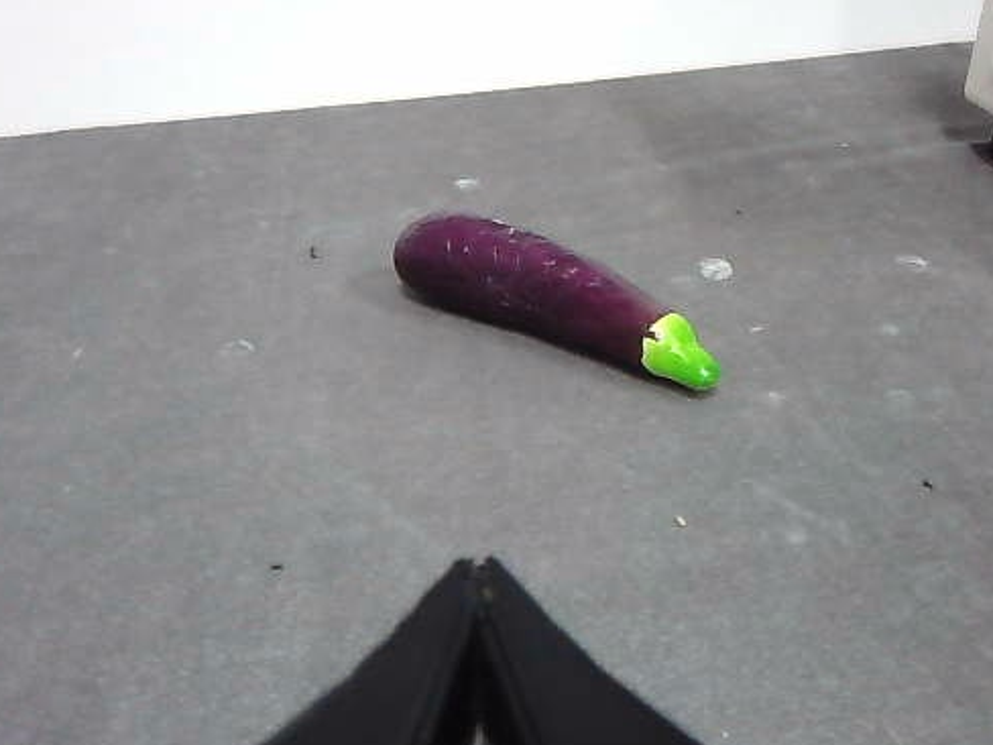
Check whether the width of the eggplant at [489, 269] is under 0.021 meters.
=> nope
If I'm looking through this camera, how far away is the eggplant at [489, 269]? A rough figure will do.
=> approx. 40 centimeters
